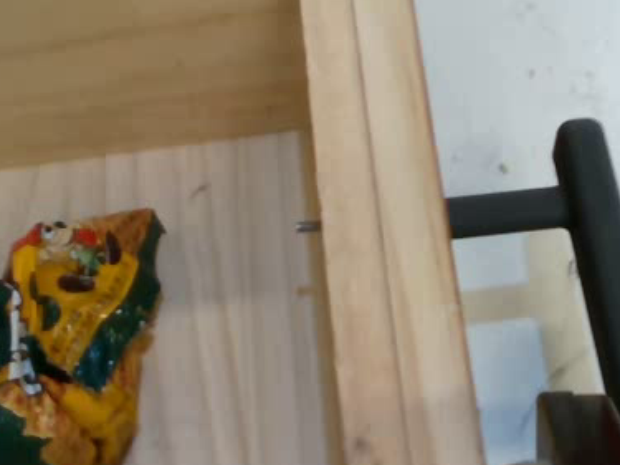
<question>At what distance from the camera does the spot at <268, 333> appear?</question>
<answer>32.7cm</answer>
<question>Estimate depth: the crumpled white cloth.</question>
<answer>There isn't a crumpled white cloth in this view.</answer>
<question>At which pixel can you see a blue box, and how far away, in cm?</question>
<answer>I don't see a blue box.</answer>
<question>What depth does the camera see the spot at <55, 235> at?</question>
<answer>30.8cm</answer>
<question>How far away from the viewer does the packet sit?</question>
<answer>28.9cm</answer>
